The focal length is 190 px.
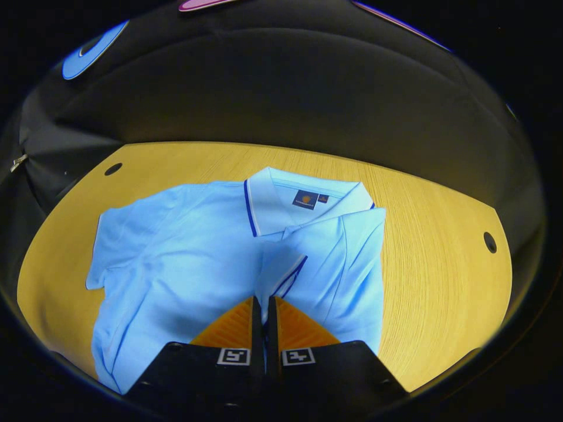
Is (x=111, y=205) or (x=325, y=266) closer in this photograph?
(x=325, y=266)

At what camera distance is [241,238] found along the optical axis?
0.191 meters

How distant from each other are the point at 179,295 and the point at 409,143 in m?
0.376

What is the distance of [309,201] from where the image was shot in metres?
0.231

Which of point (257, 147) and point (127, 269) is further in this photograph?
point (257, 147)

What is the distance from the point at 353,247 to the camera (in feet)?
0.604

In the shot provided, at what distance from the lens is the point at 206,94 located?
0.697 feet

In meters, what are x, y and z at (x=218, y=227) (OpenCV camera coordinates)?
(-0.069, 0.021, 0.198)

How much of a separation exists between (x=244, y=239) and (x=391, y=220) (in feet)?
0.618

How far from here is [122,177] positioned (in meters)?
0.251

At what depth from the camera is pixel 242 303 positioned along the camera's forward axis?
0.123 m

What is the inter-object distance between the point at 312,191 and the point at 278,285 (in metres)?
0.147

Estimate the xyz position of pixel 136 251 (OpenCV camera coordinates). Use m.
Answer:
(-0.161, 0.051, 0.160)

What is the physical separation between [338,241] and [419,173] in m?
0.255

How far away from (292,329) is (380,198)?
22.8 centimetres

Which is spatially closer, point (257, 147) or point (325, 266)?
point (325, 266)

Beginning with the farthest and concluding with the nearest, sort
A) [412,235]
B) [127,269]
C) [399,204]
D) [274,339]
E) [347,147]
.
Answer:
[347,147], [399,204], [412,235], [127,269], [274,339]

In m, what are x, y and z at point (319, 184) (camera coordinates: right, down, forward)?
(0.054, -0.042, 0.254)

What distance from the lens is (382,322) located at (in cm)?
13.1

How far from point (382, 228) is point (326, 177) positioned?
4.71 inches

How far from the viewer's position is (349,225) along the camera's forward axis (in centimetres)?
20.3

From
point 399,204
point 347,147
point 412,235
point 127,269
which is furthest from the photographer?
point 347,147

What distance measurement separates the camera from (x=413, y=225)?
21.2cm
